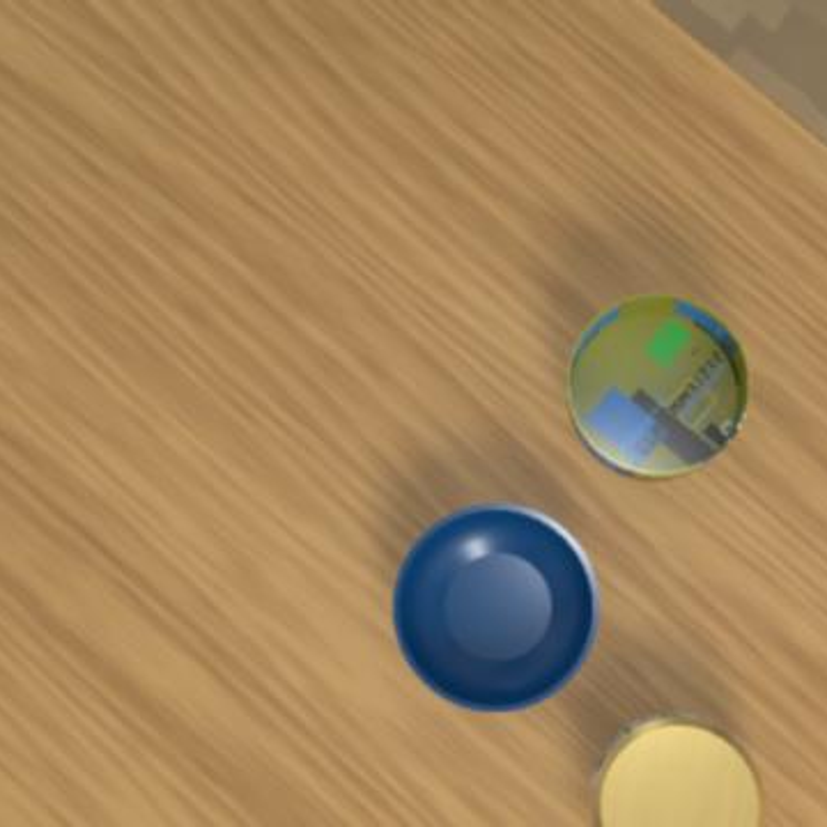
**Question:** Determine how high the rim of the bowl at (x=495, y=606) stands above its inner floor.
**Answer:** around 26 mm

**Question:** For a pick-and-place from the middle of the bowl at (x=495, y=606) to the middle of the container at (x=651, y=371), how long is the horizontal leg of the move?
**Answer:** around 138 mm

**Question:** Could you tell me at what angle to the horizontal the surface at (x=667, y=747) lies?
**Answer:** around 0 degrees

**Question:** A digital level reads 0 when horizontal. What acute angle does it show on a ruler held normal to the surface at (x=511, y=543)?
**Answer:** around 61 degrees

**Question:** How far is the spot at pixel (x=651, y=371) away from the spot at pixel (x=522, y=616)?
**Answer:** around 147 mm

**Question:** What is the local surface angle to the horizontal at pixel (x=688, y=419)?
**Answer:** around 0 degrees

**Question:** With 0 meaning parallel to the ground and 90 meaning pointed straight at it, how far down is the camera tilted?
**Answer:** around 80 degrees

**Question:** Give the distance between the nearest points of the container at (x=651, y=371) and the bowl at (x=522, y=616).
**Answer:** around 40 mm

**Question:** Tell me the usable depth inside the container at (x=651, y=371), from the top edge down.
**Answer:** around 38 mm

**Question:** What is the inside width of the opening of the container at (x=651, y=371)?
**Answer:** around 90 mm

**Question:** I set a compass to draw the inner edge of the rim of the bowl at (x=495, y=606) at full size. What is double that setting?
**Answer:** around 97 mm

